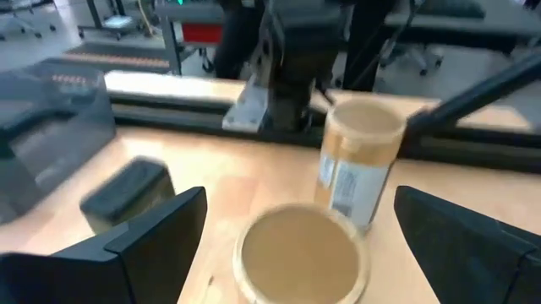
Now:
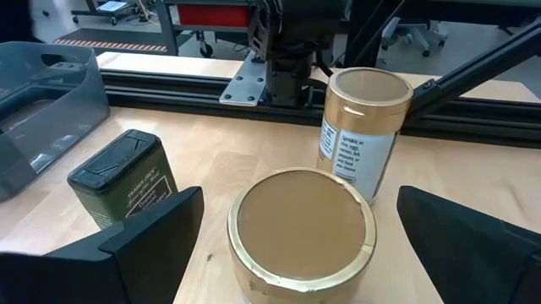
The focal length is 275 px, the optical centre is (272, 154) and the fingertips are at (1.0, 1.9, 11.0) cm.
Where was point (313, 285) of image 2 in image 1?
out of view
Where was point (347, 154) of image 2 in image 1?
[344, 183]
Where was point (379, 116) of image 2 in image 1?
[374, 148]
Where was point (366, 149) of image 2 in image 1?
[362, 179]
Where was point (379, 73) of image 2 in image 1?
[374, 108]
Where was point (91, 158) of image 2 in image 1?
[103, 185]
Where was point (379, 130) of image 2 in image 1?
[375, 161]
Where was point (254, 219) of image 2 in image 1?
[258, 251]
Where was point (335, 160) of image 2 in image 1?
[332, 188]
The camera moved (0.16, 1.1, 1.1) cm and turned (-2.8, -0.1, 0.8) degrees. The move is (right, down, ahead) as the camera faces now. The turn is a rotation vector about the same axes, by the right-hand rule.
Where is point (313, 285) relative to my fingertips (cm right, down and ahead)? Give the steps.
Match in image 1: out of view, so can't triangulate
Estimated depth ~ 9.1 cm
Right of the camera = (x - centre x) * depth / focal length = (313 - 272) * 9.1 / 275 = 1.4 cm
Down from the camera = (y - centre y) * depth / focal length = (285 - 154) * 9.1 / 275 = 4.3 cm
Offset = (right, down, depth) - fingertips = (1.4, 4.3, 9.1) - (1.0, 1.9, 11.0) = (0.4, 2.4, -1.9) cm
Between the fingers? maybe
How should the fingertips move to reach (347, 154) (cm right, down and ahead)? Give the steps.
Match in image 1: (344, 183)
Lens distortion: small, but there's too little parallax to triangulate reliably
Estimated depth ~ 20.1 cm
Right of the camera = (x - centre x) * depth / focal length = (347 - 272) * 20.1 / 275 = 5.5 cm
Down from the camera = (y - centre y) * depth / focal length = (154 - 154) * 20.1 / 275 = 0.0 cm
Offset = (right, down, depth) - fingertips = (5.5, 0.0, 20.1) - (1.0, 1.9, 11.0) = (4.5, -1.9, 9.1) cm
Between the fingers? no
